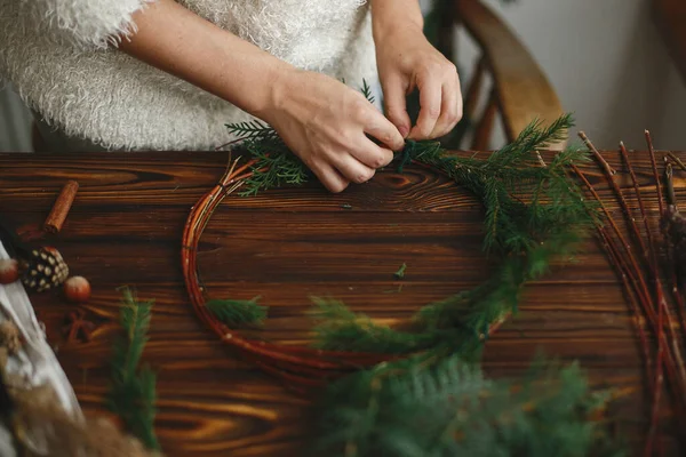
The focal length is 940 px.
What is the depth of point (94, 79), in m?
1.06
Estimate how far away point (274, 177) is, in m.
0.97
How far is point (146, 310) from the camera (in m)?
0.82
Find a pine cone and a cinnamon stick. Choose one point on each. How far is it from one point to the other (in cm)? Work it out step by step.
Pine cone: at (44, 270), depth ≈ 84.6 cm
Cinnamon stick: at (61, 207), depth ≈ 92.7 cm
Difference in the image plane ≈ 5.9 cm
Depth difference = 92.7 - 84.6 = 8.1 cm
Straight-line distance = √(difference in the image plane² + depth difference²) = √(5.9² + 8.1²) = 10.0 cm
